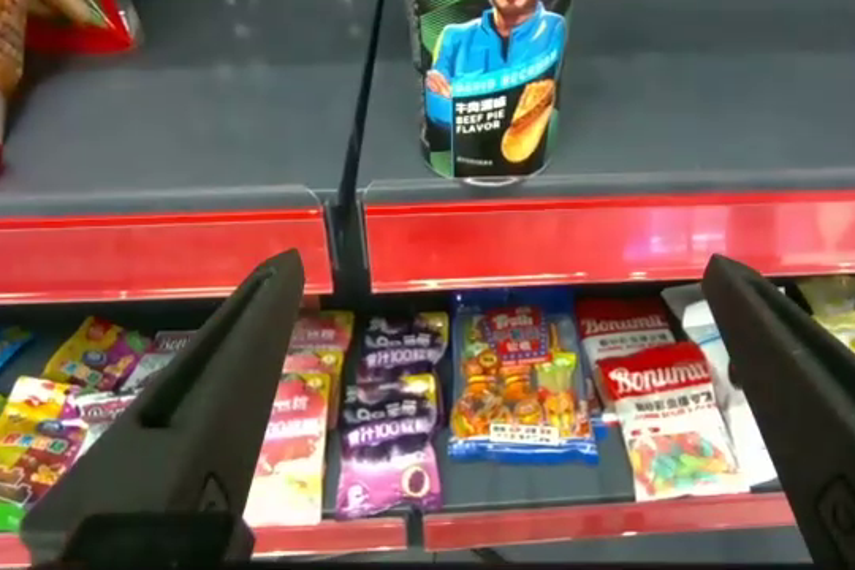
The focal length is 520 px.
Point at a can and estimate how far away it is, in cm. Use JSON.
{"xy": [488, 41], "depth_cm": 18.9}
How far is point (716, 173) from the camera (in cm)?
23.5
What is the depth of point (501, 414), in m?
0.571
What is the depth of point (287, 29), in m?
0.360
